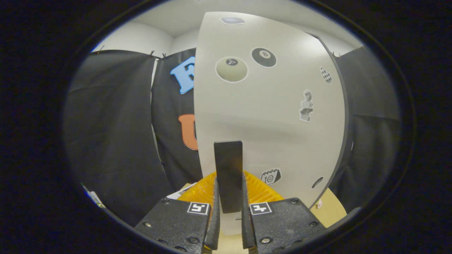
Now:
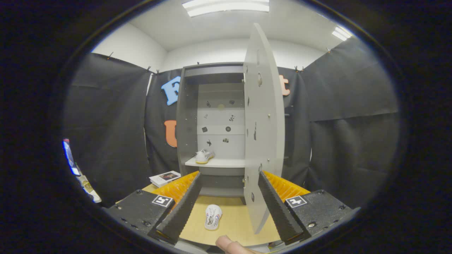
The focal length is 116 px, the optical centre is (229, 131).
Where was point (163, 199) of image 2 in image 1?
on the gripper
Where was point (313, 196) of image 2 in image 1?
on the gripper
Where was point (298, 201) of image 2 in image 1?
on the gripper
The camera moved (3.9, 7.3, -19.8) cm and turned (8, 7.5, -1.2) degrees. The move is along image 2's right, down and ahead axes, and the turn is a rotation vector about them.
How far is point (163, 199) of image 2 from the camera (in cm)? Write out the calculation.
In image 1: it moves with the camera, so can't triangulate
Depth by eye ≈ 6.6 cm
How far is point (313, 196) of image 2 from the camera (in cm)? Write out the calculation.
In image 1: it moves with the camera, so can't triangulate
Depth by eye ≈ 6.3 cm
